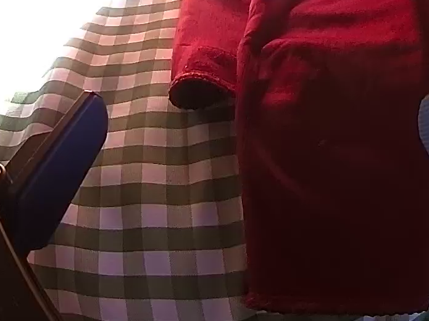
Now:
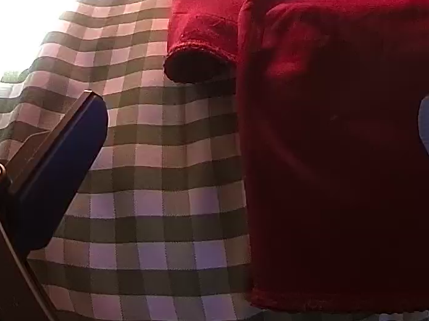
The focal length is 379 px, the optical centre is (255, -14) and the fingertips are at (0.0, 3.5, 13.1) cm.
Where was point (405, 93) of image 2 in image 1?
[388, 120]
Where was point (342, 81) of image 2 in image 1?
[330, 109]
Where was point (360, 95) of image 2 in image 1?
[346, 122]
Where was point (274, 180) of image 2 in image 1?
[270, 197]
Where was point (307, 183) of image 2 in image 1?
[297, 198]
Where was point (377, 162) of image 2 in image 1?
[360, 181]
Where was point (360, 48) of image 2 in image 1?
[347, 80]
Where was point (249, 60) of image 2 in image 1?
[246, 90]
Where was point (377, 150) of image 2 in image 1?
[360, 170]
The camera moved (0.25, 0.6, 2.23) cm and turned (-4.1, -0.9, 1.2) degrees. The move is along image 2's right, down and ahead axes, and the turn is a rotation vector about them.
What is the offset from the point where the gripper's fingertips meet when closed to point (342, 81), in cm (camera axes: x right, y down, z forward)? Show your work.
Same point in image 1: (330, 109)
Lens distortion: small
Without the rotation = (330, 109) rotated by (4.1, 0.9, -1.2) degrees = (337, 78)
Parallax in x = 337 − 342 = -5 px, too small to triangulate
Depth ≈ 17.2 cm
Right of the camera ≈ 4.1 cm
Down from the camera ≈ 4.5 cm
From the fingertips = (right, down, depth) − fingertips = (4.1, 4.5, 17.2) − (0.0, 3.5, 13.1) = (4.1, 1.0, 4.1) cm
Would closing now pinch that exact spot? no
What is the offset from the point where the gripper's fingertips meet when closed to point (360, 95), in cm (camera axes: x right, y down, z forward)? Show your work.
Same point in image 1: (346, 122)
Lens distortion: too large to triangulate
Depth ≈ 16.6 cm
Right of the camera ≈ 4.9 cm
Down from the camera ≈ 5.1 cm
From the fingertips = (right, down, depth) − fingertips = (4.9, 5.1, 16.6) − (0.0, 3.5, 13.1) = (4.9, 1.6, 3.5) cm
Would closing now pinch that exact spot? no
